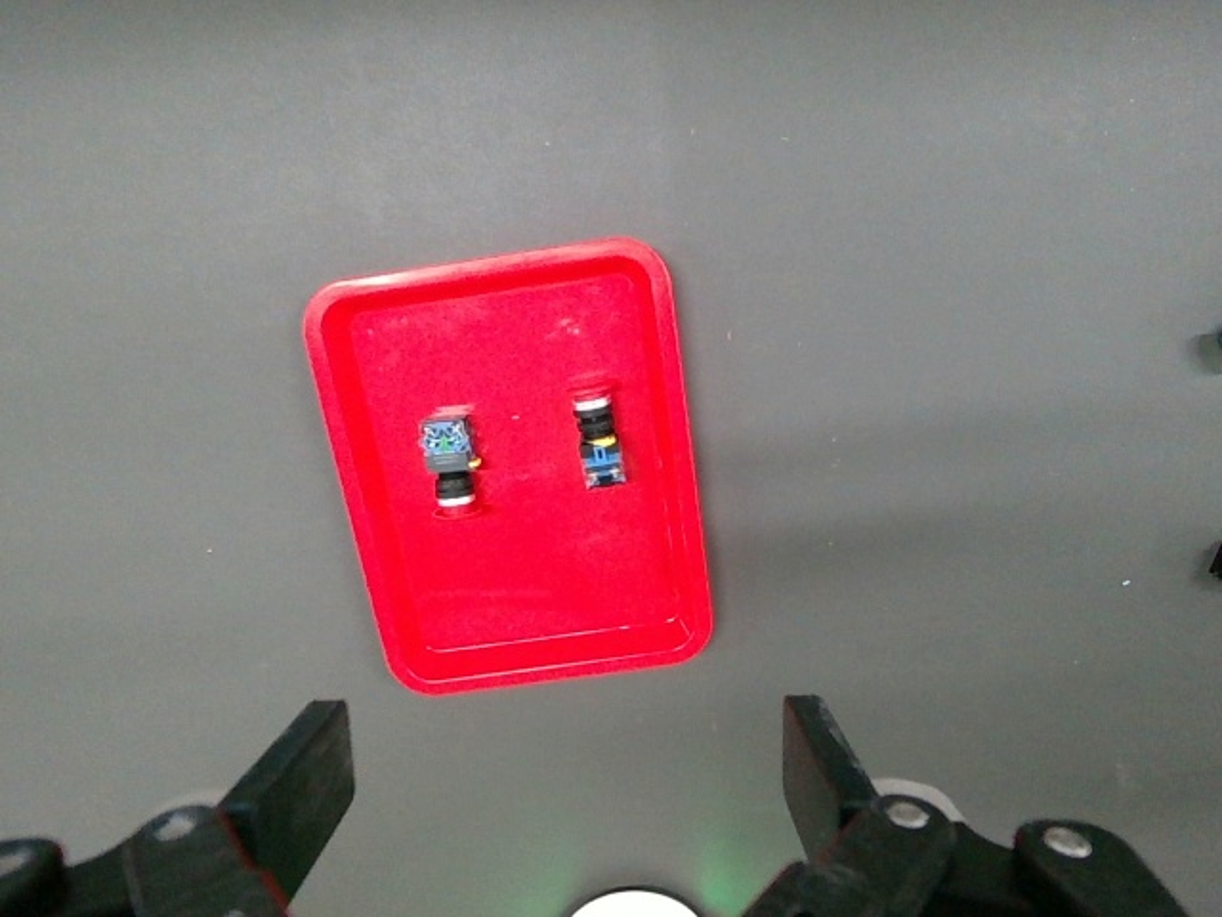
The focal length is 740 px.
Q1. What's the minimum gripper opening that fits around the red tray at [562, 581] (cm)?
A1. 26.5

